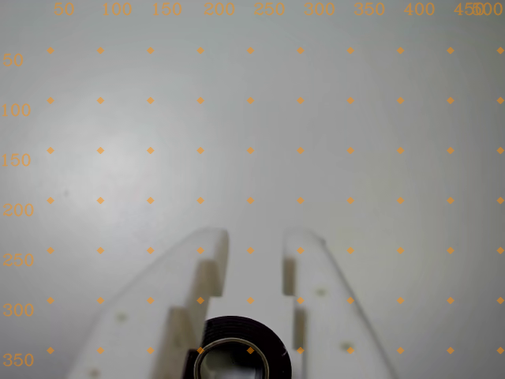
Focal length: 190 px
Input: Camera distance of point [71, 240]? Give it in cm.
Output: 23.3
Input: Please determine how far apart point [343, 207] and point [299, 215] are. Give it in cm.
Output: 5.7
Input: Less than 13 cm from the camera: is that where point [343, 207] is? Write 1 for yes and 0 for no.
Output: 0
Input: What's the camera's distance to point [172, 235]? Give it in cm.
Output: 23.8
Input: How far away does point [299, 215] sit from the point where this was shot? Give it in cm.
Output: 24.4
